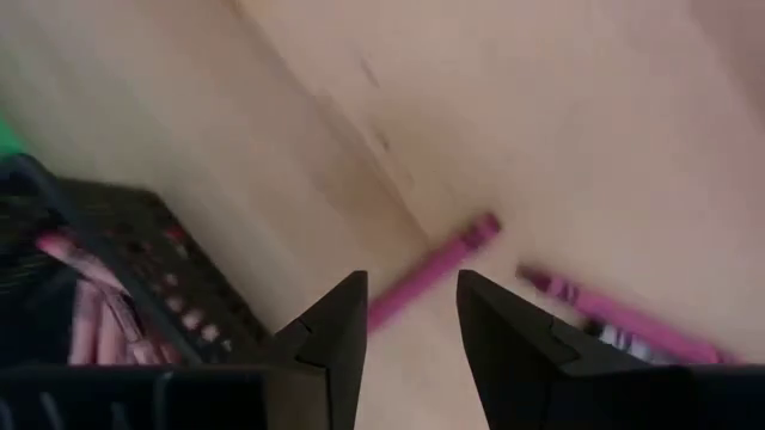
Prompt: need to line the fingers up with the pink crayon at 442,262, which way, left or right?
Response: Right

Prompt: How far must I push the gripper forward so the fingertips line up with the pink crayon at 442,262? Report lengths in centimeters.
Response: About 3.1 centimeters

